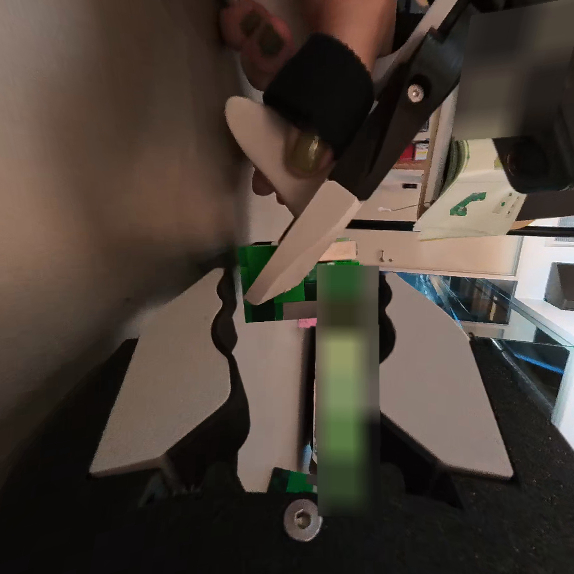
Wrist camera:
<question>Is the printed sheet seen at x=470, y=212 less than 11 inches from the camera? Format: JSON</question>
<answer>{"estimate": false}</answer>
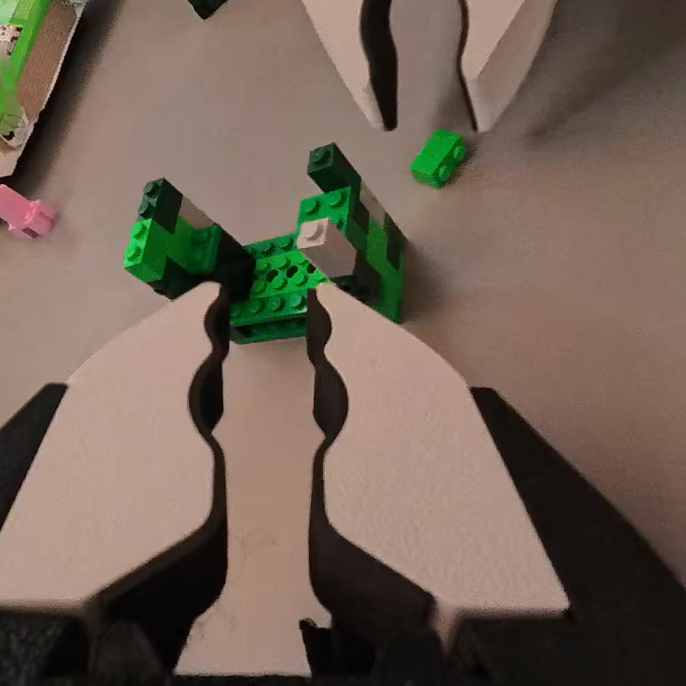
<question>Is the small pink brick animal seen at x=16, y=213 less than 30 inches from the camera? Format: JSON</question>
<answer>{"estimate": true}</answer>
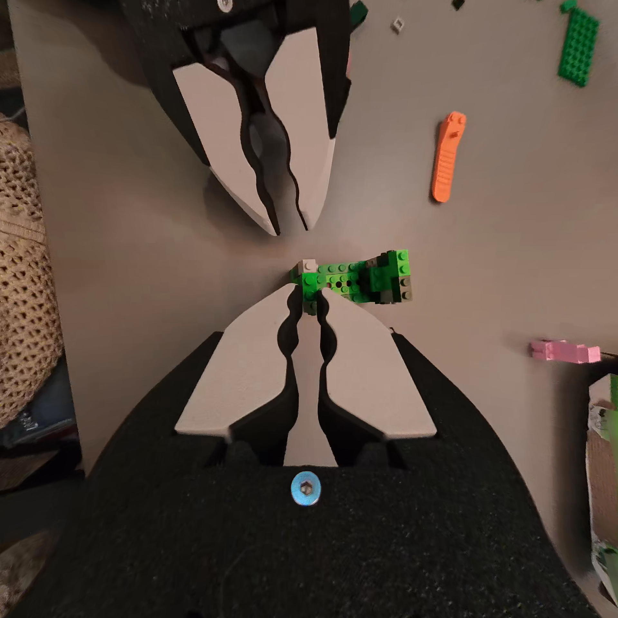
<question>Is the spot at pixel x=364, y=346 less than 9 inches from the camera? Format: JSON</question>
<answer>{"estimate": true}</answer>
